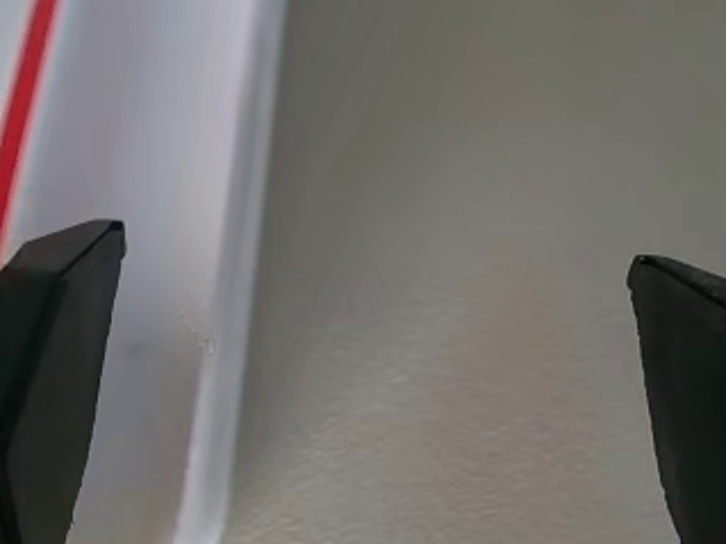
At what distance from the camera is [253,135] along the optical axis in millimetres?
148

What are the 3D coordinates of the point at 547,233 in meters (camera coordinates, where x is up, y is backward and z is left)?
(0.006, -0.146, -0.029)

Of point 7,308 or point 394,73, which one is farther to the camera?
point 394,73

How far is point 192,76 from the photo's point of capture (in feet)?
0.503

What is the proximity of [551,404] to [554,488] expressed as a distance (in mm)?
12

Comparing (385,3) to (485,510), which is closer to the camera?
(485,510)

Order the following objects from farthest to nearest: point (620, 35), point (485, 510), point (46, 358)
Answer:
point (620, 35) → point (485, 510) → point (46, 358)

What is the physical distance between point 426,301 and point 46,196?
2.53 inches

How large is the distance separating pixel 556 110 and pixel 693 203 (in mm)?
27

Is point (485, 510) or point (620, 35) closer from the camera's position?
point (485, 510)

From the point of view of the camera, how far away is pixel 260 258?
0.141 m

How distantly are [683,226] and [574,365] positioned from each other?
0.031 meters

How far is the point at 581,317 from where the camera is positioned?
0.141 metres

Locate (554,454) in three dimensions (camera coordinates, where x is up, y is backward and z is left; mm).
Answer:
(-26, -133, -27)

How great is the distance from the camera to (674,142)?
155mm

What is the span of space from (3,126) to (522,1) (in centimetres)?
9.5

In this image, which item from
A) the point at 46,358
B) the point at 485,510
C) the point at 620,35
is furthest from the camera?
the point at 620,35

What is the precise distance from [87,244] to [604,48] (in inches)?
3.92

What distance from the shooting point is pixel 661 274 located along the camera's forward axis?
11.1 centimetres

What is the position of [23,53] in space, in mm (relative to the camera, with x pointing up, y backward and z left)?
(39, -155, 60)

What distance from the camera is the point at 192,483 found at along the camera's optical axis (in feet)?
0.412

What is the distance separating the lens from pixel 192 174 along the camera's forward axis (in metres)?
0.145

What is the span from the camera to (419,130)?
152mm
